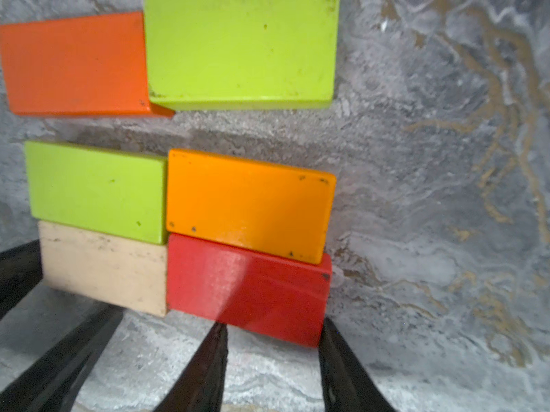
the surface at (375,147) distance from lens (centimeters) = 8
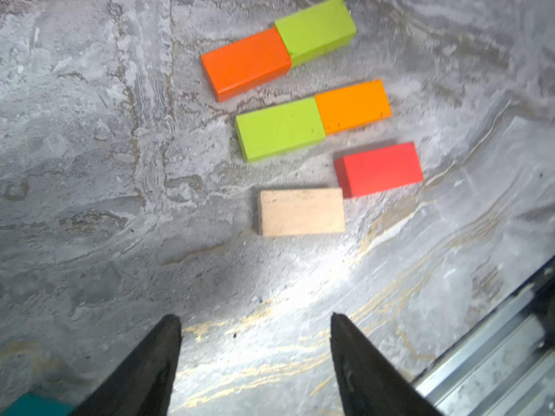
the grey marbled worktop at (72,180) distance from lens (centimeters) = 14
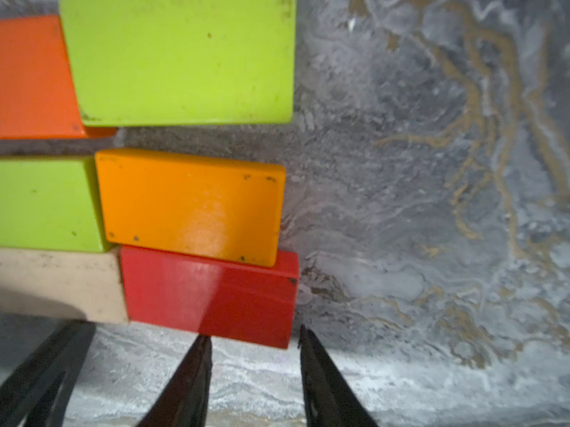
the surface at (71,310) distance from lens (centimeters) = 8
